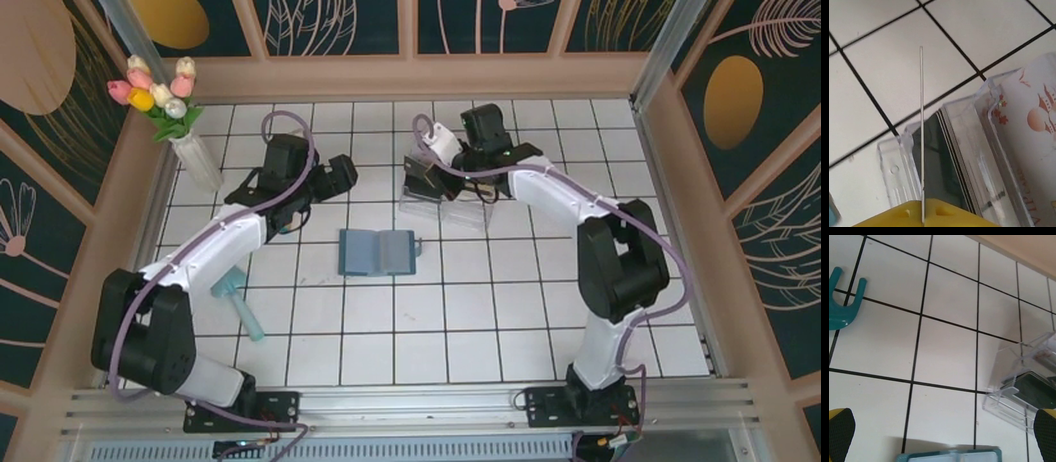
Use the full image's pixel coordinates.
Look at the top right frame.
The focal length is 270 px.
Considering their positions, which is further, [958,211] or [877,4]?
[877,4]

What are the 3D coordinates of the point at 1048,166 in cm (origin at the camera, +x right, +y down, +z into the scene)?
(5.3, 2.7, 13.9)

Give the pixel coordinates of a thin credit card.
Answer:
(922, 122)

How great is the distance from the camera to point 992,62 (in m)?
0.268

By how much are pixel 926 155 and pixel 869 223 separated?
4.32 inches

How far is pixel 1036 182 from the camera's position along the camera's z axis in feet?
0.470

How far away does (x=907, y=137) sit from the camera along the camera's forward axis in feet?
0.764

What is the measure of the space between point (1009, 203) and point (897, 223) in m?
0.099

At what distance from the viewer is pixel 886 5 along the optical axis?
0.283m

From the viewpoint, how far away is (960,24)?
0.923 ft

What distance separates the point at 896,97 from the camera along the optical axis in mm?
246

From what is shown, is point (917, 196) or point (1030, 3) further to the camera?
point (1030, 3)

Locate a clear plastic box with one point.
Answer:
(904, 162)

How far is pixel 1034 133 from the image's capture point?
0.471 feet

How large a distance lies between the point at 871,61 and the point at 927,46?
0.058m

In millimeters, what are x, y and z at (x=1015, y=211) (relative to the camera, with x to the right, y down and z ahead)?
(41, 55, 152)

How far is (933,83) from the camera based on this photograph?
0.835 feet

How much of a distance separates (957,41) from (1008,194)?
17.0 cm

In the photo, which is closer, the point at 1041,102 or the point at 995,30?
the point at 1041,102
